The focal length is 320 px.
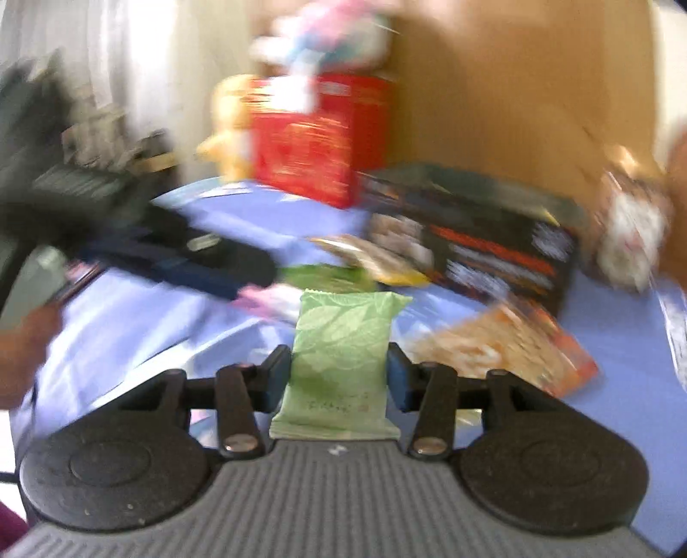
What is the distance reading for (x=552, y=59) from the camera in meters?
0.266

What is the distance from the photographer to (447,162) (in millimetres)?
446

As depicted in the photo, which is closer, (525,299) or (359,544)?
(359,544)

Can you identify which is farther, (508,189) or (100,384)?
(508,189)

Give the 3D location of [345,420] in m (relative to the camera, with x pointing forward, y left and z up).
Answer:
(0.119, -0.004, -0.057)

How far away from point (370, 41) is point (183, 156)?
533 millimetres

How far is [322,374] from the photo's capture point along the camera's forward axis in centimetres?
12.9

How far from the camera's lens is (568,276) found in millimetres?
187

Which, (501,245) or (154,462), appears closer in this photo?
(154,462)

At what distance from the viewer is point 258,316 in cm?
23.8

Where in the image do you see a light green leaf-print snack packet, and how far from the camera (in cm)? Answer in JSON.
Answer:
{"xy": [344, 339], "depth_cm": 13.6}

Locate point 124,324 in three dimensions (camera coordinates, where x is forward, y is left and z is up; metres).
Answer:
(0.231, 0.181, -0.042)

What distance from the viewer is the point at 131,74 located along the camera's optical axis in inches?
28.24

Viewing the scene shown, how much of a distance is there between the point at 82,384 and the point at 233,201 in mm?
358

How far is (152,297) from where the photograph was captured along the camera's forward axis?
0.263m

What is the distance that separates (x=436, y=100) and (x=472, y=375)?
408 mm

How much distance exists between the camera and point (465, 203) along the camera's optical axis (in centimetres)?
22.7

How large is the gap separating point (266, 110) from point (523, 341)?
0.485 m
